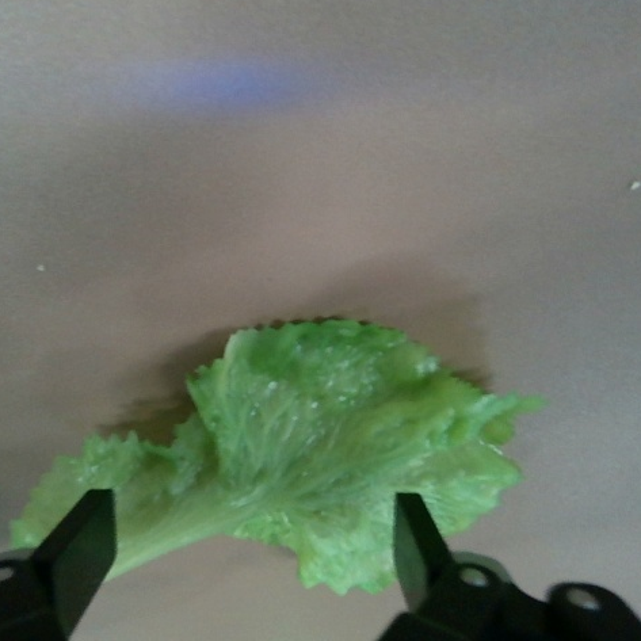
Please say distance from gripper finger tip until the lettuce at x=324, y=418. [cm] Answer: About 3.7 cm straight-line.
